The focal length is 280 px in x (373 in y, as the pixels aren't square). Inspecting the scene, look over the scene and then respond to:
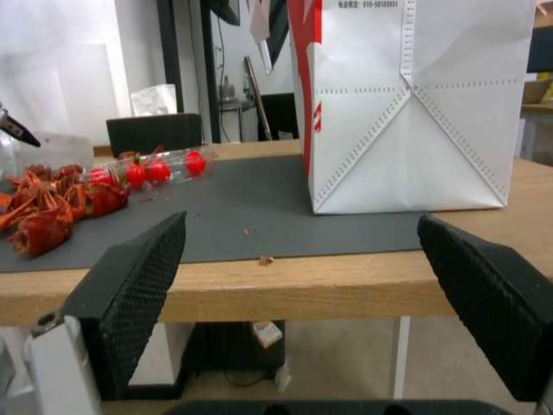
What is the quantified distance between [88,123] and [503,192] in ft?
3.15

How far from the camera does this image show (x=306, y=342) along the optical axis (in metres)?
1.33

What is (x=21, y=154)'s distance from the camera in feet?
1.58

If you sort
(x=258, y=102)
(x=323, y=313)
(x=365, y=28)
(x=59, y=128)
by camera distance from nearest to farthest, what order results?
(x=323, y=313) < (x=365, y=28) < (x=59, y=128) < (x=258, y=102)

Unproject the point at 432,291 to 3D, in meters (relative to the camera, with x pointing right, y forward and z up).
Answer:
(0.108, 0.193, -0.042)

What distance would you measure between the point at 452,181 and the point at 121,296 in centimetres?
30.6

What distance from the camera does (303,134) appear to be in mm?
358

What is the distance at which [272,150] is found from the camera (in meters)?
0.70

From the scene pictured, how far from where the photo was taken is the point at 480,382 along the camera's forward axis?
107.3 centimetres

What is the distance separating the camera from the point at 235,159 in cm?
61.3

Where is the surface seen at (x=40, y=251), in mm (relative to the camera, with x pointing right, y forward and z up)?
(-224, 263, -30)

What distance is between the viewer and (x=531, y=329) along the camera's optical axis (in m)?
0.07

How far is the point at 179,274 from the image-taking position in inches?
8.89

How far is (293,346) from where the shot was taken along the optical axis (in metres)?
1.31

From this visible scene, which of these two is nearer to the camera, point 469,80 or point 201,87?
point 469,80

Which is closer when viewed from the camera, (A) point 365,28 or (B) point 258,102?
(A) point 365,28

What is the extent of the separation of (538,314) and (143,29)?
107.3 cm

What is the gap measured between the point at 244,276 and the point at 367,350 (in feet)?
4.04

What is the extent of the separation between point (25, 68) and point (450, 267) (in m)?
1.13

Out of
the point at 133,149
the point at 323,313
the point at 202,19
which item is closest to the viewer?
the point at 323,313

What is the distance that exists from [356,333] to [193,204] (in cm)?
120.7

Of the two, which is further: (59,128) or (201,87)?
(201,87)

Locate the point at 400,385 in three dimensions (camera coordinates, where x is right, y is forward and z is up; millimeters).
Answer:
(423, 955, -451)
